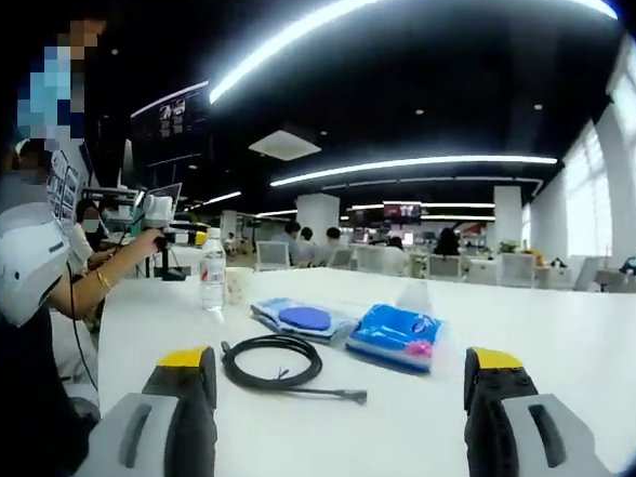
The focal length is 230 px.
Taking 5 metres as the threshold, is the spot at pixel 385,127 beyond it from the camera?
no
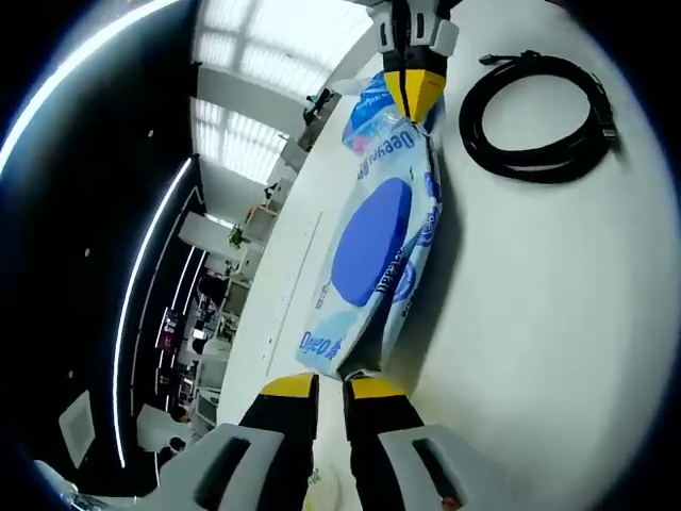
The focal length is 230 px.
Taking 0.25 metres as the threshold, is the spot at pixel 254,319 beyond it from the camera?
yes
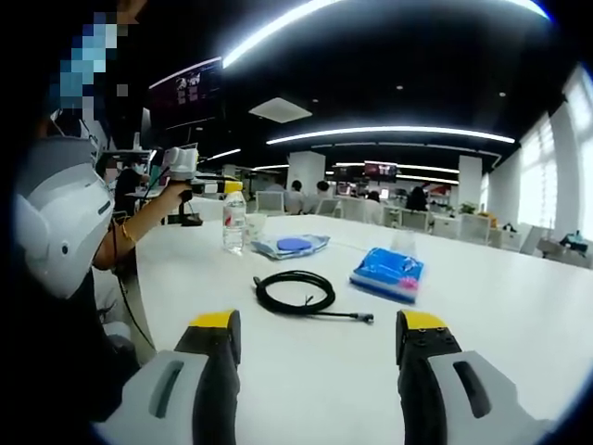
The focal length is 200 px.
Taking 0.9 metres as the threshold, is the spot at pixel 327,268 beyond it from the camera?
no
